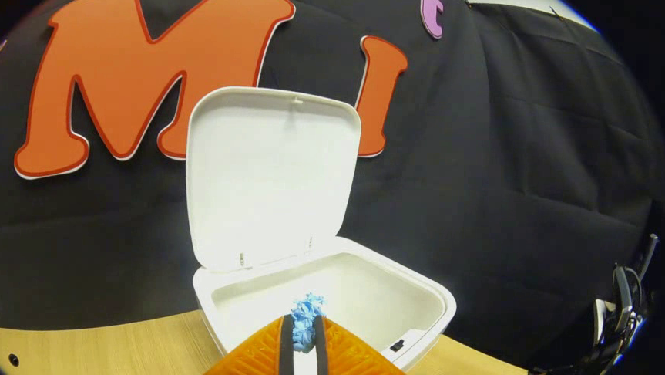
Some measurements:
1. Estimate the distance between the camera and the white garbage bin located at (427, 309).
19.2cm
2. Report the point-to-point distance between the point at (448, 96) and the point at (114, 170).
82.9cm
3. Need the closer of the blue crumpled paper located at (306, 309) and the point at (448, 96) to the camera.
the blue crumpled paper located at (306, 309)
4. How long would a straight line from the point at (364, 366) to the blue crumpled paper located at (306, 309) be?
6.6cm
